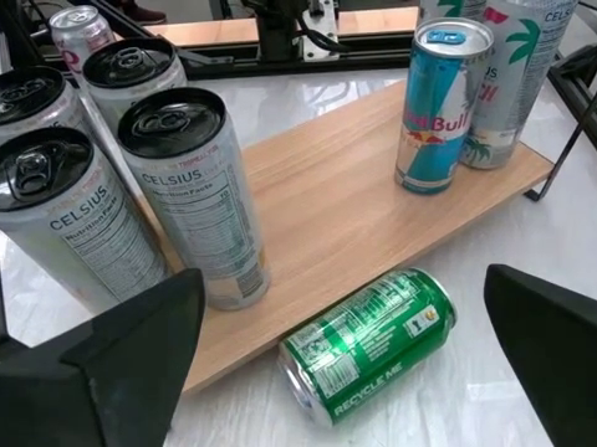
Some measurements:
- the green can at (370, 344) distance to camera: 25.8 cm
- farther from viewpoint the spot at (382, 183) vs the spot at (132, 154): the spot at (382, 183)
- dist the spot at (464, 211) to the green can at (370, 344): 15.6 cm
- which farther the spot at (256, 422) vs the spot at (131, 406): the spot at (256, 422)
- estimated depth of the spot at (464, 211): 34.2 cm
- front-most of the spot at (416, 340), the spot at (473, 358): the spot at (416, 340)
